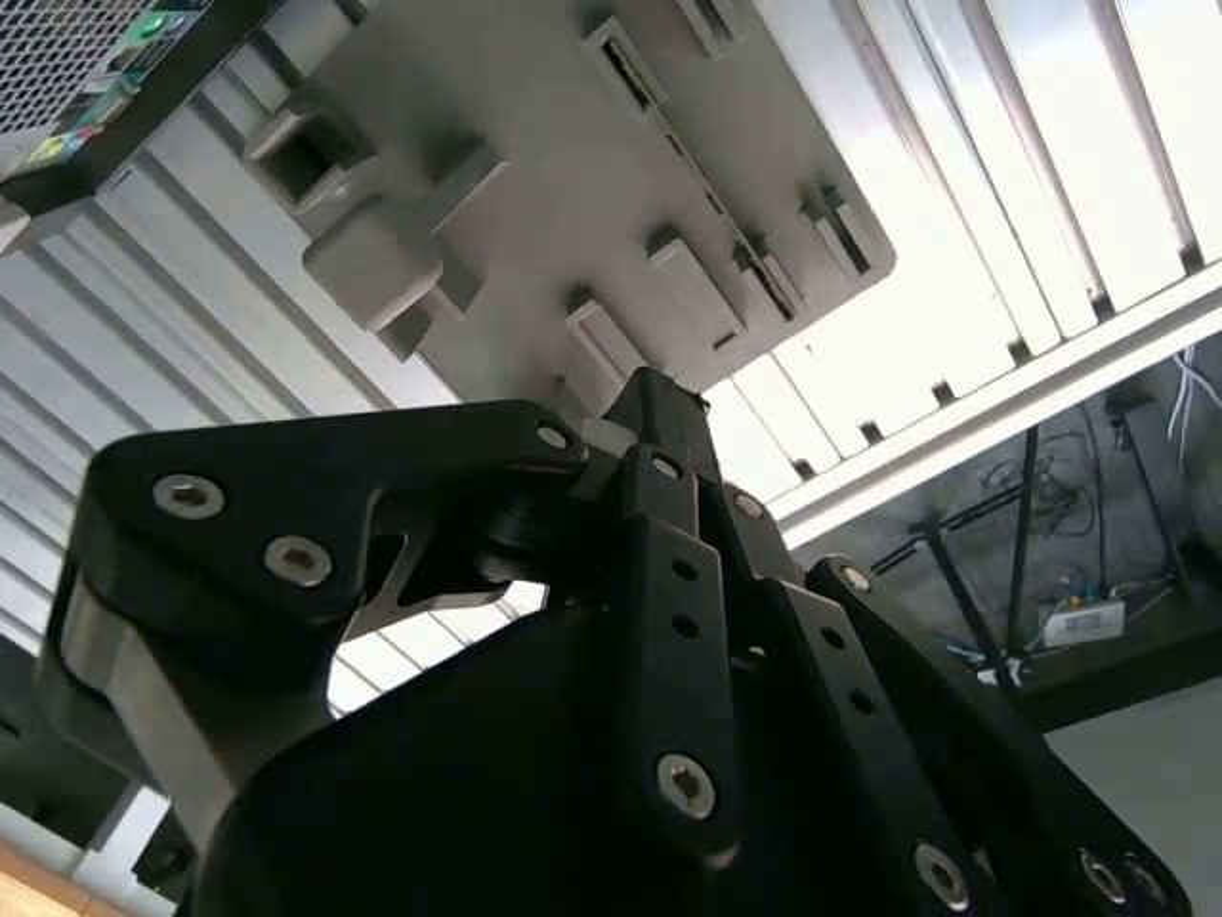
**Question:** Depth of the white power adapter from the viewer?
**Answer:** 152.8 centimeters.

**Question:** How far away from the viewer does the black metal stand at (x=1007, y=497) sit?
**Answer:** 133.8 centimeters.

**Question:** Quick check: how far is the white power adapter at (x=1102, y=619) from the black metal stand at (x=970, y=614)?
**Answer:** 44.2 centimeters.

